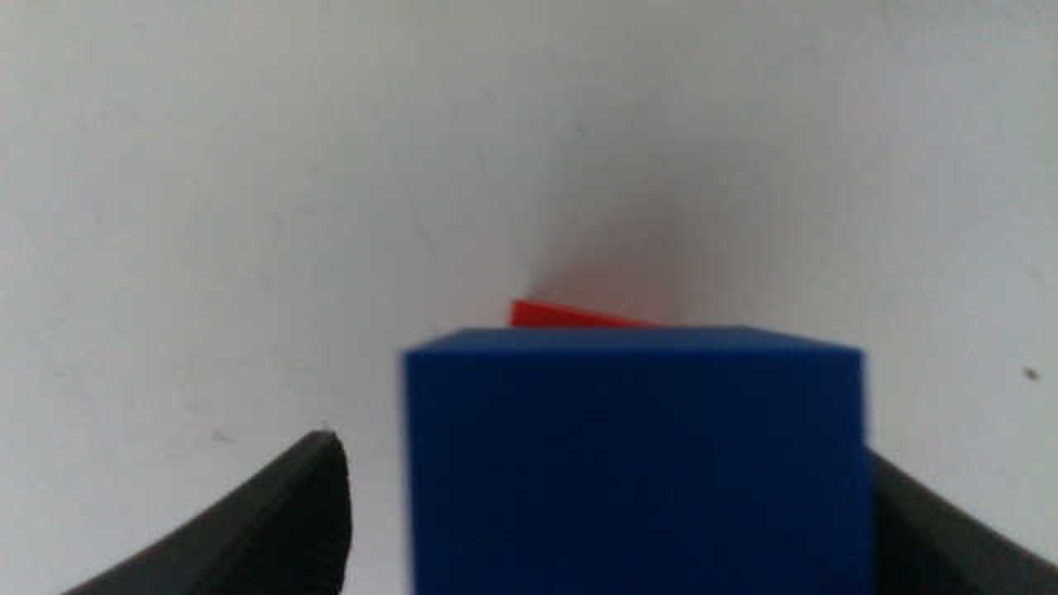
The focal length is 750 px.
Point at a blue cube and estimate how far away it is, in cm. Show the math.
Position in the image: (640, 461)
Opposite edges: (410, 461), (868, 461)
Span in pixels = 868 − 410 = 458 px
True span ≈ 6.2 cm
Depth = focal length × true span ÷ span in pixels = 750 × 6.2 ÷ 458 = 10.2 cm
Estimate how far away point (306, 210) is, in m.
0.23
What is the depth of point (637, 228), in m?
0.23
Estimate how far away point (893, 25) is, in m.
0.23
